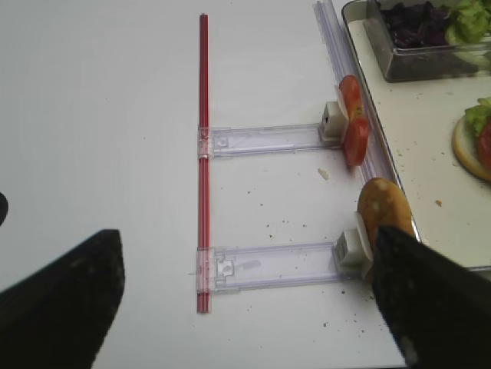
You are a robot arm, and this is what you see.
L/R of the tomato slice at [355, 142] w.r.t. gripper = right
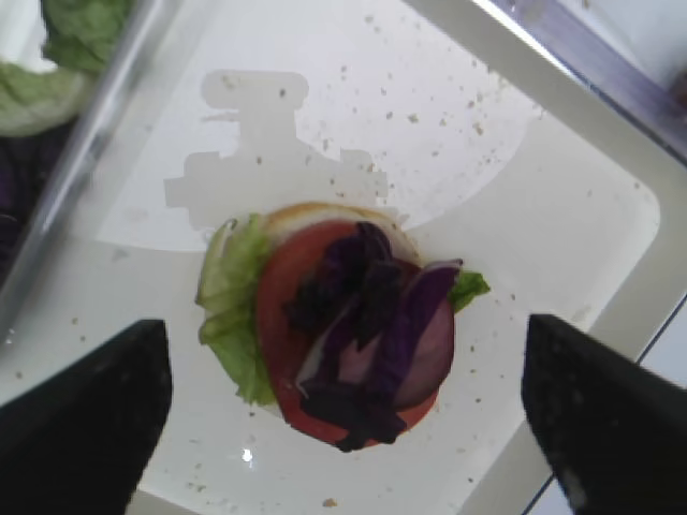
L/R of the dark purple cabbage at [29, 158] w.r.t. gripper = left
